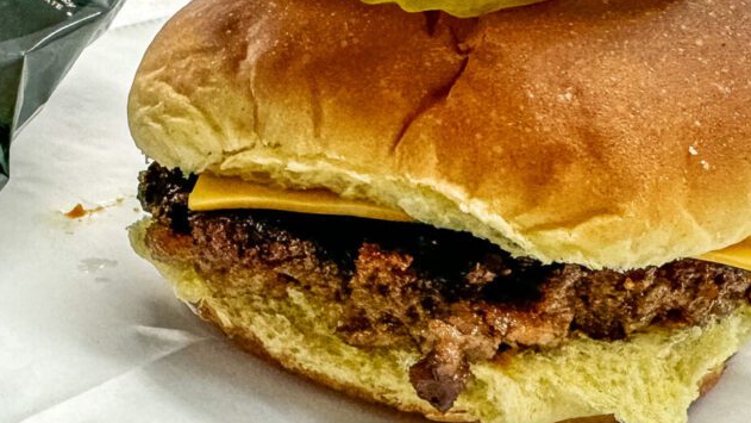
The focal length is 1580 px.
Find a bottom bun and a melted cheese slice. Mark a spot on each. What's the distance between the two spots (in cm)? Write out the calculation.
Bottom bun: at (501, 380), depth ≈ 22.8 cm
Melted cheese slice: at (351, 205), depth ≈ 23.9 cm
Offset across the image ≈ 3.2 cm
Depth offset = 23.9 - 22.8 = 1.1 cm
Total distance = sqrt(offset across the image^2 + depth offset^2) = sqrt(3.2^2 + 1.1^2) = 3.4 cm
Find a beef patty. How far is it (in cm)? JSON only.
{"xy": [455, 280], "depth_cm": 23.4}
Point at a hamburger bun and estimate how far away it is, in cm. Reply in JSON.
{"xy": [494, 116], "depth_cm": 22.7}
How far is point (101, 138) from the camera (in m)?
0.323
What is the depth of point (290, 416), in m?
0.240
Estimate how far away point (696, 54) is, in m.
0.232
